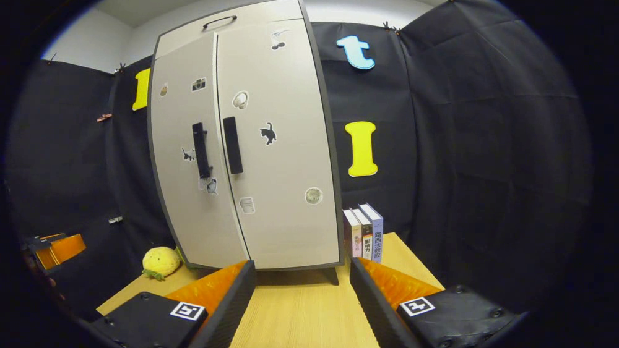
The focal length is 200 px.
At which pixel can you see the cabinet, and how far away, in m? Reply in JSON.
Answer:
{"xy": [244, 138], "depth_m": 0.425}

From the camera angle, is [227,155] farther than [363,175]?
No

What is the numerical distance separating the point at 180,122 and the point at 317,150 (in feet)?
1.209

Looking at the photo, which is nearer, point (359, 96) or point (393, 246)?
point (393, 246)

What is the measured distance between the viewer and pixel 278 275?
0.631 meters

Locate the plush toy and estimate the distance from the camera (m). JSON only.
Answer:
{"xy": [161, 261], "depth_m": 0.530}

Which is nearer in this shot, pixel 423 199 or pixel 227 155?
pixel 227 155

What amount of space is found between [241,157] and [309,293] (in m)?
0.508

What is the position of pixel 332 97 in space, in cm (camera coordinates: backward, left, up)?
(-86.6, -11.4, 40.7)

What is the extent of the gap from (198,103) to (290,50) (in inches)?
10.89

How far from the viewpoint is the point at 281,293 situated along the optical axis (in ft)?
1.729

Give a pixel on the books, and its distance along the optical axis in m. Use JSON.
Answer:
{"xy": [364, 233], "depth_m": 0.552}

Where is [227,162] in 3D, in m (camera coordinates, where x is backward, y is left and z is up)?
(-0.437, 0.193, 0.032)

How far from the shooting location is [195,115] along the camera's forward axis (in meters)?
0.414

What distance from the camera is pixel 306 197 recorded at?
1.527 ft

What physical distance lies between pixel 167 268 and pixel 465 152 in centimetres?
136.8

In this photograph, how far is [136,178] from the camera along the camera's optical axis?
60.9 cm

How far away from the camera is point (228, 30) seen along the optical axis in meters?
0.373

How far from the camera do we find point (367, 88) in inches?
35.31

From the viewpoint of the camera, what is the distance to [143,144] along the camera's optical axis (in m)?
0.617
